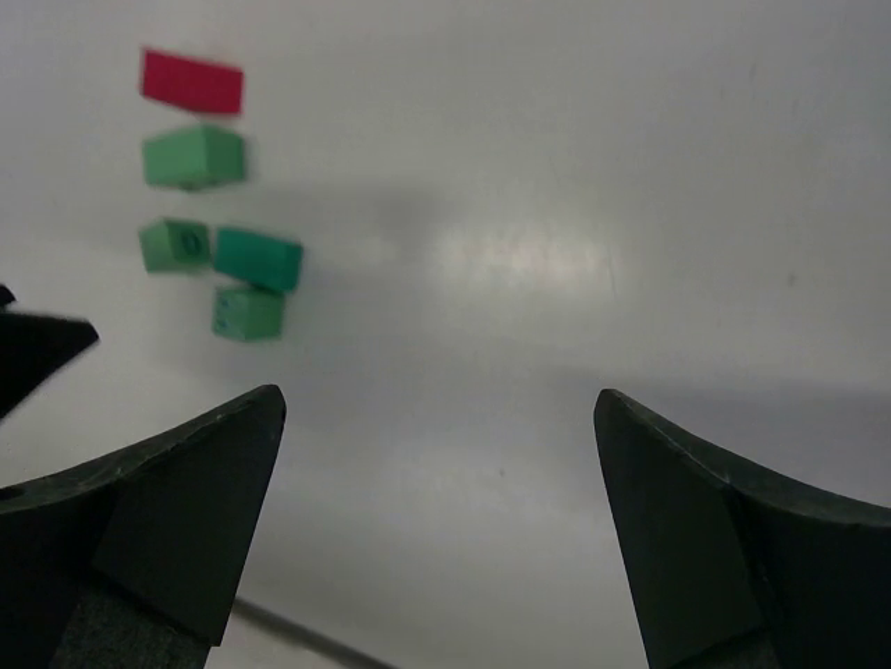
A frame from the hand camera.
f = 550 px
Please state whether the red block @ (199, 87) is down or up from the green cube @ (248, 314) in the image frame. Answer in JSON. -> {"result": "up"}
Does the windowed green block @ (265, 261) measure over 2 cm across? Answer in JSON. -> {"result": true}
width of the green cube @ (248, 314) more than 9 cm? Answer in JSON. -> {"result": false}
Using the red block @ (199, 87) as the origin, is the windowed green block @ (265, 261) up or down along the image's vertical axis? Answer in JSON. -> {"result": "down"}
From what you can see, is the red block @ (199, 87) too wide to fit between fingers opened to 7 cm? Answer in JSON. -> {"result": false}
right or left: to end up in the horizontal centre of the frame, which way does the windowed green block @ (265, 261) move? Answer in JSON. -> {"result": "right"}
